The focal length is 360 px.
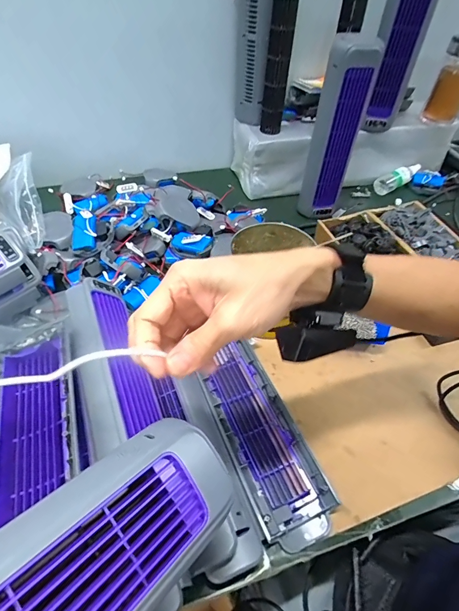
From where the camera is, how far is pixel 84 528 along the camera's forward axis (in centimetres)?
18.6

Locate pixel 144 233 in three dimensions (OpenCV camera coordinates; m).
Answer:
(-0.150, -0.127, 0.631)

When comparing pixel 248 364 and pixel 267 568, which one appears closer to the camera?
pixel 267 568

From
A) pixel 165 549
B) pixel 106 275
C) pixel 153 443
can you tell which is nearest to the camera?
pixel 165 549

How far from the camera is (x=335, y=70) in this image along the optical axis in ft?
1.88

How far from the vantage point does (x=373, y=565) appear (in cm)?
40.8

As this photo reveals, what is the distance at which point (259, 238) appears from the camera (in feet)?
1.79

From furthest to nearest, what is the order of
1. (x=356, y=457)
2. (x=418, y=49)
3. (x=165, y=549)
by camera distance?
(x=418, y=49) → (x=356, y=457) → (x=165, y=549)

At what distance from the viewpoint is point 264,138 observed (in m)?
0.76

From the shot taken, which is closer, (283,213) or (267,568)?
(267,568)

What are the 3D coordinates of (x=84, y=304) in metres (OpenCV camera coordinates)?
(-0.173, -0.001, 0.424)

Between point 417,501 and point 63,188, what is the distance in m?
0.81

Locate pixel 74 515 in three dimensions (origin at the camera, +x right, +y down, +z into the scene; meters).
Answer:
(-0.082, 0.111, 0.188)

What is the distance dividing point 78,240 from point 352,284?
1.520 ft

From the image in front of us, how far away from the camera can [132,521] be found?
200mm

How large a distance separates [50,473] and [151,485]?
0.454 ft

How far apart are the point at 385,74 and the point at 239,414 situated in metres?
0.73

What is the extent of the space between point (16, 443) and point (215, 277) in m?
0.25

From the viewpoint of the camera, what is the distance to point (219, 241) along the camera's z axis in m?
0.65

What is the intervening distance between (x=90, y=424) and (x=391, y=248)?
509 millimetres

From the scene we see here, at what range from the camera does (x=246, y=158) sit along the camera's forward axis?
755 millimetres

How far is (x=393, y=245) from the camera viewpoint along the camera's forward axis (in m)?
0.59

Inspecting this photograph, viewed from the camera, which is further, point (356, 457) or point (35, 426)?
point (356, 457)
